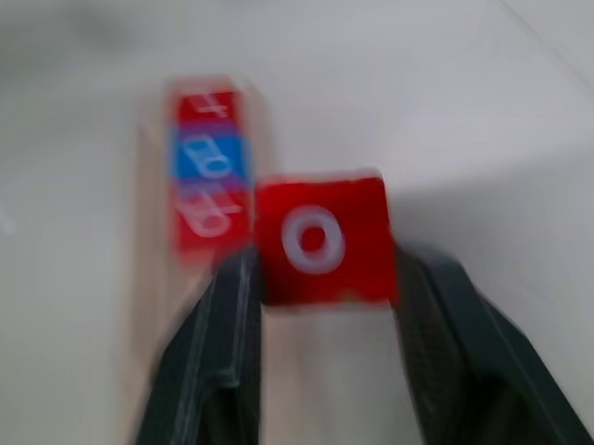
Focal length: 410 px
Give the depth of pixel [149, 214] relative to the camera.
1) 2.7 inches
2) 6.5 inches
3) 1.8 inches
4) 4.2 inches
2) 6.5 inches
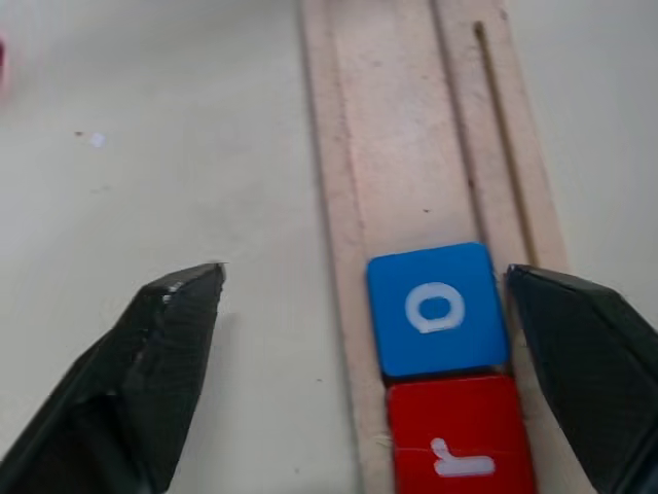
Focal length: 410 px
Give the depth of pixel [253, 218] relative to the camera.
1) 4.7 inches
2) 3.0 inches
1) 4.7 inches
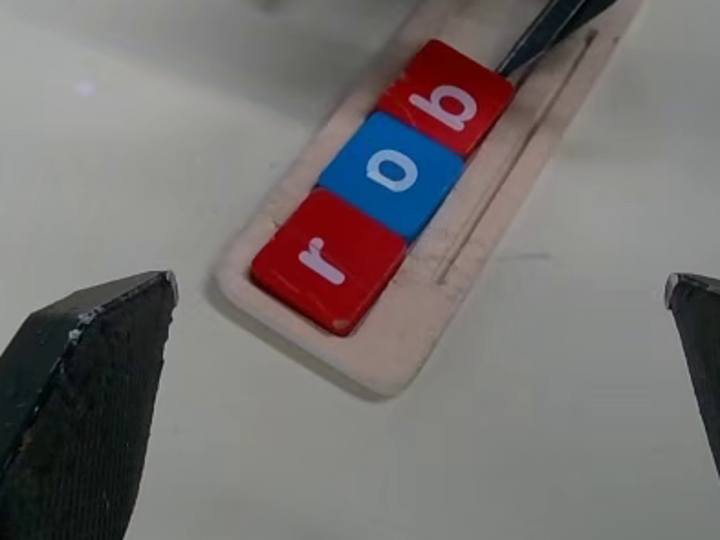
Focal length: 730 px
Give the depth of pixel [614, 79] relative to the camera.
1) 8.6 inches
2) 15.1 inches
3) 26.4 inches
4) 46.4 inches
1) 8.6 inches
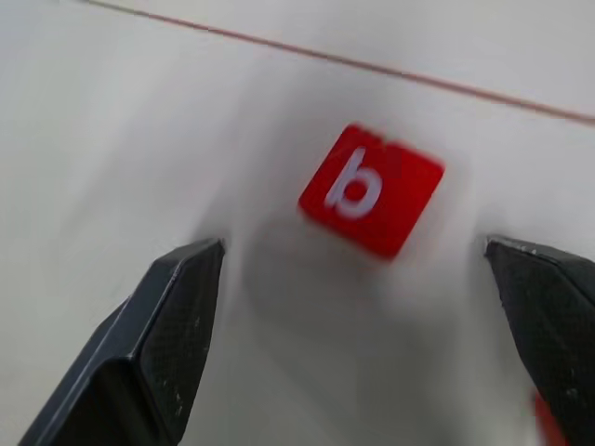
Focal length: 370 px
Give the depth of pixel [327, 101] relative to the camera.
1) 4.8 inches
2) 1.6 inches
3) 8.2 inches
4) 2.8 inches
1) 4.8 inches
